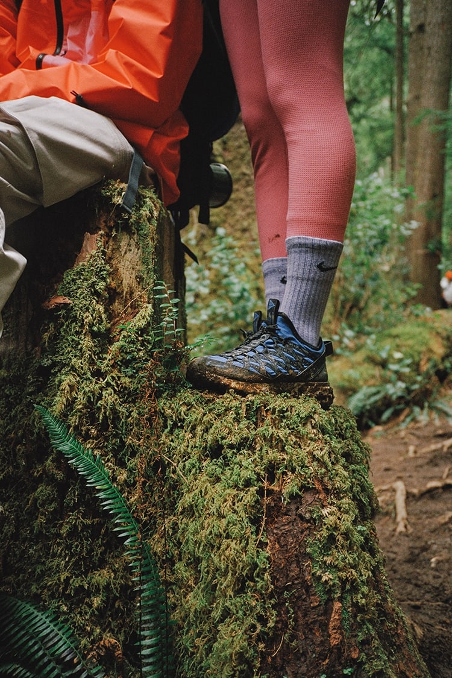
Query: How far is the muddy shoe sole at (262, 387) from where the picture was taken? Tell me briefly.
Result: It's about 41.7 inches away.
Query: Depth of the gray webbing strap at (132, 182) from the viewer? Tell me briefly.
Result: That's 44.7 inches.
Query: If you measured straight from the blue and black sneaker at (267, 363) to the gray crew sock at (310, 282) with a ruler, what would you get? Tell me briefly.
Result: I get 6.6 inches.
Query: Determine whether the gray crew sock at (310, 282) is located at a distance greater than 60 inches from the camera.
Result: No
